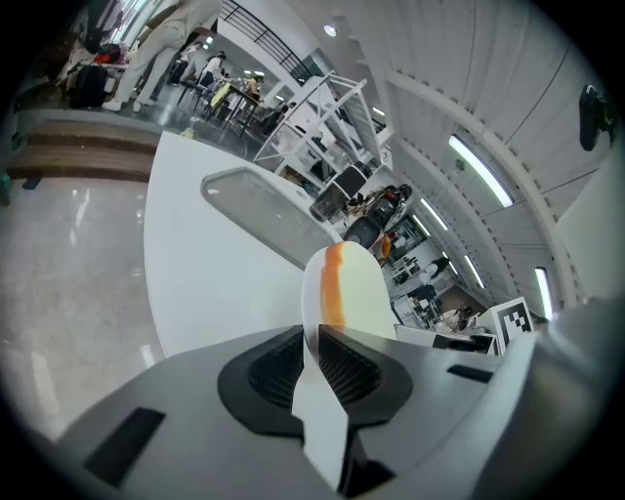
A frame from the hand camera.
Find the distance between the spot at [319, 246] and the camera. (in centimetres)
40.0
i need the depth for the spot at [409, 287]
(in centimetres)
285.4
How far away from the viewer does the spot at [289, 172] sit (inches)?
78.4
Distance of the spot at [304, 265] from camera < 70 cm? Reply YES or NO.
YES
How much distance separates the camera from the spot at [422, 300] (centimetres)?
282.3
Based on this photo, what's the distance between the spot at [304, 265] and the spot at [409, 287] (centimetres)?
345.0
